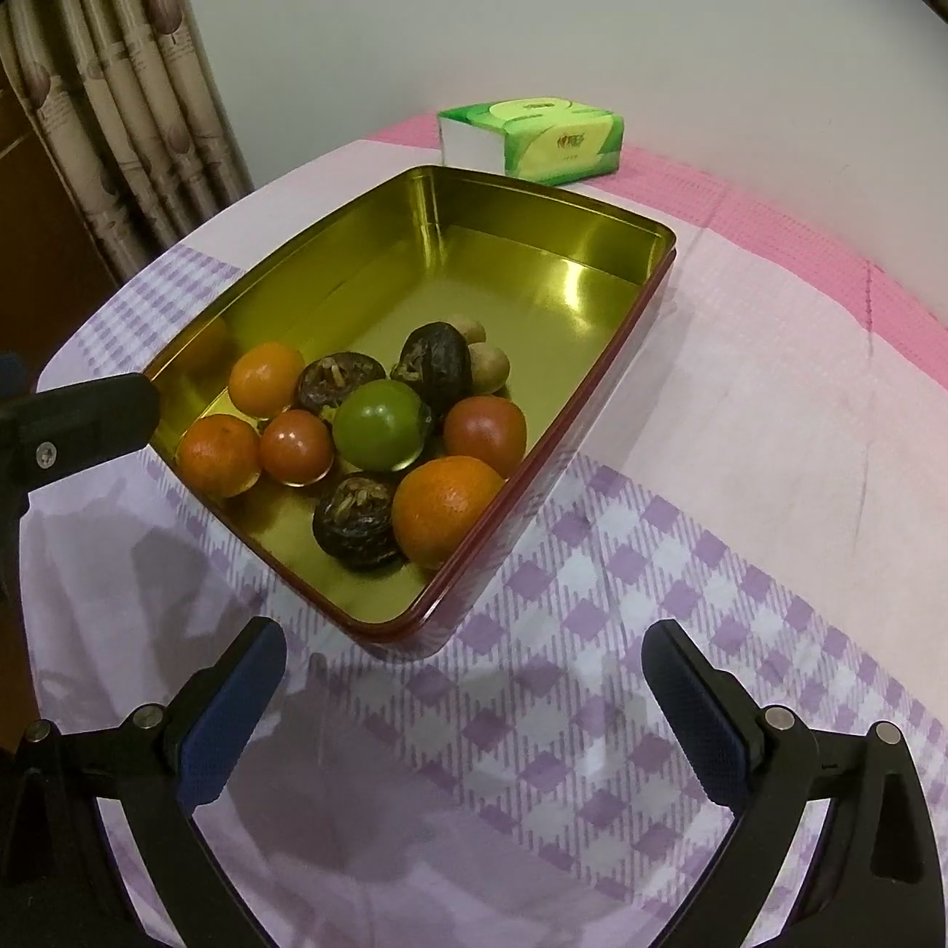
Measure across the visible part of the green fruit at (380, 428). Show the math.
Physical span ≈ 3.6 cm
Opposite edges: (347, 462), (415, 394)
Span in the image = √((415 - 347)² + (462 - 394)²) = 96 px
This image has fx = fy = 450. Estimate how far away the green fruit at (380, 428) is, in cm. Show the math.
Distance from the camera = focal length × physical span / span in the image = 450 × 3.6 / 96 = 16.9 cm
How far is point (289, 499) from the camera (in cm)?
18.6
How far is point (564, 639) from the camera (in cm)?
15.3
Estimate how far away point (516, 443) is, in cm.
16.4
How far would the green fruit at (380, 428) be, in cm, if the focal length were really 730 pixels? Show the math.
Distance from the camera = focal length × physical span / span in the image = 730 × 3.6 / 96 = 27.4 cm
